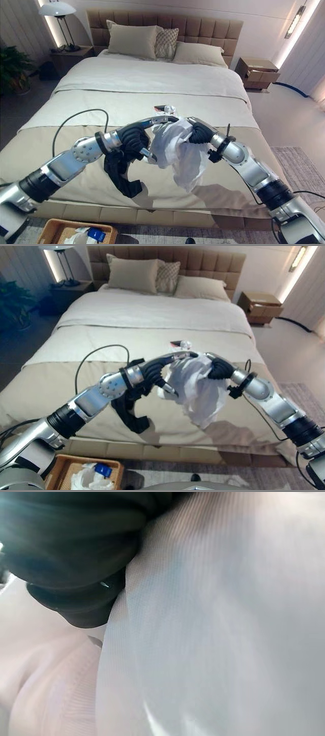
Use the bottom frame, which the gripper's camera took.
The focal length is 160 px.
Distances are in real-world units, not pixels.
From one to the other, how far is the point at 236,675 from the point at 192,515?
0.240ft

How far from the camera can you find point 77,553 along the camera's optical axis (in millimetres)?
65

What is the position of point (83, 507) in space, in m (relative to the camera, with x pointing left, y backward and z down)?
(0.024, -0.054, -0.038)

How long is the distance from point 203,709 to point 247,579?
2.50 inches

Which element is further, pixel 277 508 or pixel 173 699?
pixel 173 699

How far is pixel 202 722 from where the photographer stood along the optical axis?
79mm

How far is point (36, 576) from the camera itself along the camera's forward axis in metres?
0.072

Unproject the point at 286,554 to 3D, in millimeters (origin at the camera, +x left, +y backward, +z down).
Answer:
(-50, -61, -26)

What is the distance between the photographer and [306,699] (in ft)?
0.193

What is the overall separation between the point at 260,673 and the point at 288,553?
4.8 cm

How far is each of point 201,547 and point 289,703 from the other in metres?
0.072

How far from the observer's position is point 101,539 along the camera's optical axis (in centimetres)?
6.5

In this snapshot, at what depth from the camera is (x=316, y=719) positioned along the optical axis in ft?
0.180

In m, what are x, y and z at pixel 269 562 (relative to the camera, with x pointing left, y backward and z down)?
(-0.045, -0.063, -0.023)

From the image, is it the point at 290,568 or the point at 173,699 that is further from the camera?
the point at 173,699

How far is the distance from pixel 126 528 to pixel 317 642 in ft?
0.271

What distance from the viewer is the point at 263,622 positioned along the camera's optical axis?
6.6cm

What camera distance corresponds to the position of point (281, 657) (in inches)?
2.50

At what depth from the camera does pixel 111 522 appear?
0.061m
